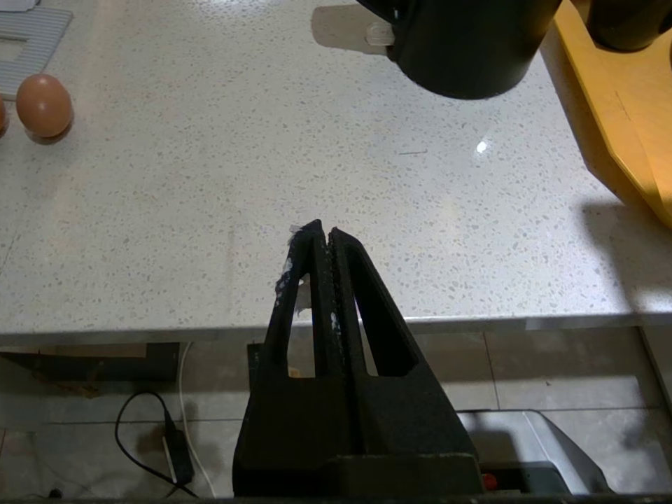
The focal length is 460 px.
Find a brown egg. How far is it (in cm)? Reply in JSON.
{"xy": [42, 95], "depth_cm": 39.1}
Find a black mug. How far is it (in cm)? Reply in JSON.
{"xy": [462, 51], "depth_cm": 39.4}
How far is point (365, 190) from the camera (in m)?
0.392
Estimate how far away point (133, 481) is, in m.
1.086
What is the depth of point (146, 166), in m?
0.404
